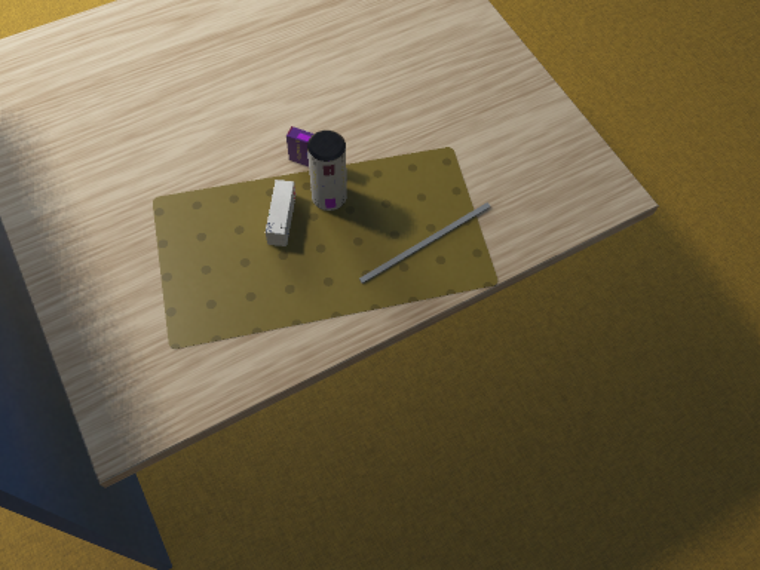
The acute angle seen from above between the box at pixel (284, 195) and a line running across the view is 84°.
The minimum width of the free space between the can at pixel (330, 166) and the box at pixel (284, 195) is 25 mm.
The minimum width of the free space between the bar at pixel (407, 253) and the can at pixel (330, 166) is 116 mm.
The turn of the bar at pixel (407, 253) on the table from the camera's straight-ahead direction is 51°.
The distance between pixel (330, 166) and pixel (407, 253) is 174 mm.
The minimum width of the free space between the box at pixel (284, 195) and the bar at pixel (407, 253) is 120 mm.
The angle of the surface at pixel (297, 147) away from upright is 1°.
